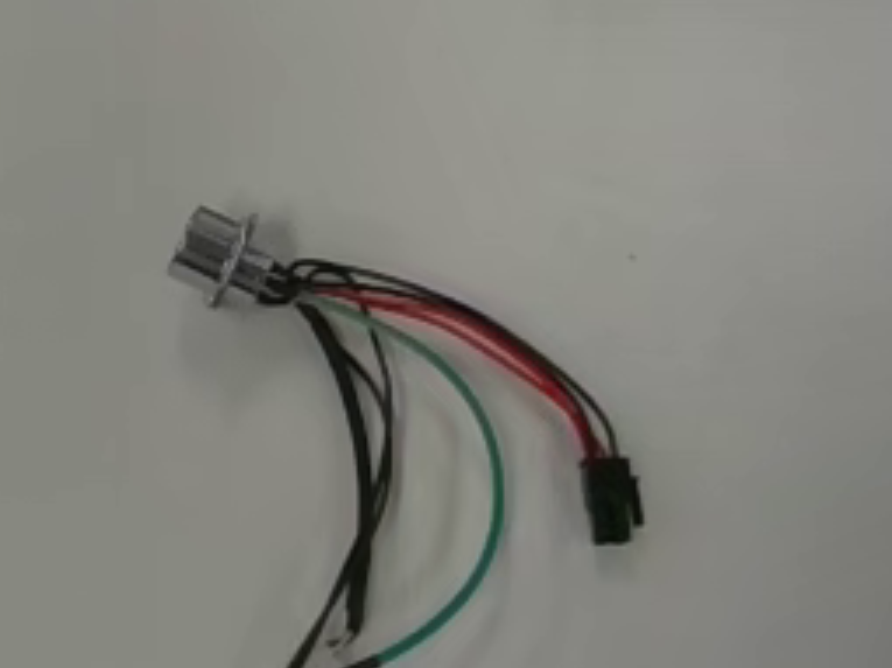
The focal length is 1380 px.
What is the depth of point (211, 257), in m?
0.457
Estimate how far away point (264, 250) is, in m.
0.483
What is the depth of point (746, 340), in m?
0.446
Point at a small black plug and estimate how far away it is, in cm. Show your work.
Position in the image: (610, 498)
Endpoints: (607, 457), (619, 544)
Span in the image = sqrt((619 - 607)^2 + (544 - 457)^2) = 88 px
Actual span ≈ 2.6 cm
Distance from the camera = focal length * actual span / span in the image = 1380 * 2.6 / 88 = 40.8 cm
